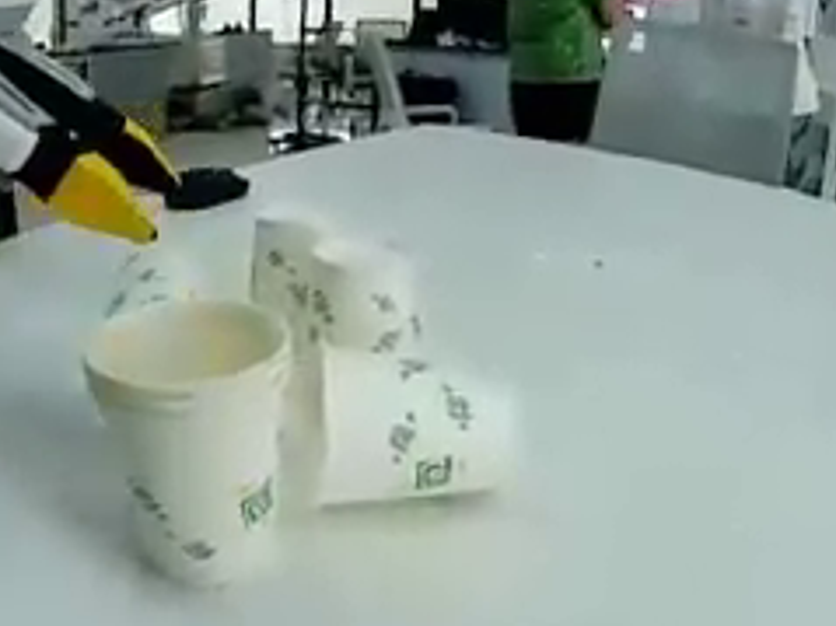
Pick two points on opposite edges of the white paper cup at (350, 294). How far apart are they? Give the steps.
Physical size ≈ 5.5 cm
Endpoints: (312, 289), (419, 304)
Apparent size = √((419 - 312)² + (304 - 289)²) = 108 px
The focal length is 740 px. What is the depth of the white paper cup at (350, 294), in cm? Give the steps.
Distance = focal length · physical size / apparent size = 740 · 5.5 / 108 = 37.7 cm
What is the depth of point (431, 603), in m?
0.263
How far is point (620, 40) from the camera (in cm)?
162.0
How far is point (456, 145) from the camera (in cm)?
115.2
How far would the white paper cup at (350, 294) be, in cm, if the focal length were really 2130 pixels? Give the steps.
Distance = focal length · physical size / apparent size = 2130 · 5.5 / 108 = 108.5 cm
